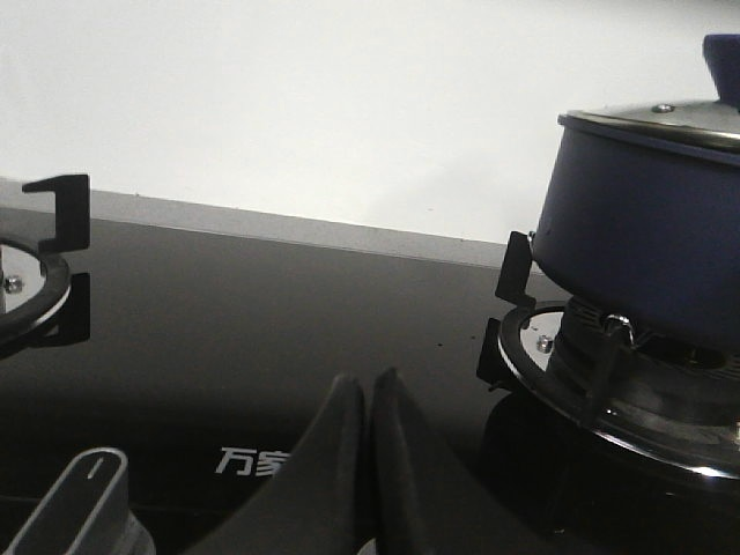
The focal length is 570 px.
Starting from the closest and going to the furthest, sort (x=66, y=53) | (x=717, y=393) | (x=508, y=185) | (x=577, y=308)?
(x=717, y=393), (x=577, y=308), (x=66, y=53), (x=508, y=185)

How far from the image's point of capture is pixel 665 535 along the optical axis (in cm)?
23.4

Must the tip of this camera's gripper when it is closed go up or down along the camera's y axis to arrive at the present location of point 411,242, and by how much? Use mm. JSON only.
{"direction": "up", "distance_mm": 45}

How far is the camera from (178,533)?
201 millimetres

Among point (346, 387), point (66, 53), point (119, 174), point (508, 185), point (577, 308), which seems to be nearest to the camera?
point (346, 387)

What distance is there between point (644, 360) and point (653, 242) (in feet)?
0.25

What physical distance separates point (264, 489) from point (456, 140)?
20.18 inches

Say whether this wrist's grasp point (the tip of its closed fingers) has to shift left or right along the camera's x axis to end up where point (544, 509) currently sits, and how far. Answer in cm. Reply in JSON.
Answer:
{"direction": "right", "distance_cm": 7.2}

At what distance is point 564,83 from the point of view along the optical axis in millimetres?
548

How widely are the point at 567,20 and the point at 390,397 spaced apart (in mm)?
524

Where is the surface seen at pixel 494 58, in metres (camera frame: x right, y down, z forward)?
(0.115, -0.183, 0.534)

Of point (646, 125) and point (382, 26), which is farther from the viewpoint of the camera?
point (382, 26)

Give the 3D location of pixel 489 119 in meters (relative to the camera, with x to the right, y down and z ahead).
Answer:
(0.115, -0.130, 0.552)

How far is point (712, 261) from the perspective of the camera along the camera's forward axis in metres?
0.24

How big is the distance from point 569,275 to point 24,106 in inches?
19.21

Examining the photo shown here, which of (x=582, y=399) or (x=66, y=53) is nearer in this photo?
(x=582, y=399)

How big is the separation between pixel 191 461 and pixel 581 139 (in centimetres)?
23.0

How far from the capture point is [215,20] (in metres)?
0.50

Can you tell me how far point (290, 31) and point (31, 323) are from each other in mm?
328

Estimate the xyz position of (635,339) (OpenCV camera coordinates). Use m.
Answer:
(0.125, 0.040, 0.271)

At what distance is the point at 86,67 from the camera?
50.5cm

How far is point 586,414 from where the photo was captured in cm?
29.0

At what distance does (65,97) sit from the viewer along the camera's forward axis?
51.3 cm

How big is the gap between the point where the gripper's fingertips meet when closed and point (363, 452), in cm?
2.1

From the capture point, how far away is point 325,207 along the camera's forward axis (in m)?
0.57

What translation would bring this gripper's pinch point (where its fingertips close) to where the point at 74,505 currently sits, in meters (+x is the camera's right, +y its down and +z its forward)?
(-0.076, 0.032, 0.033)

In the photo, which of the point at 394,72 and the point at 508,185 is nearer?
the point at 394,72
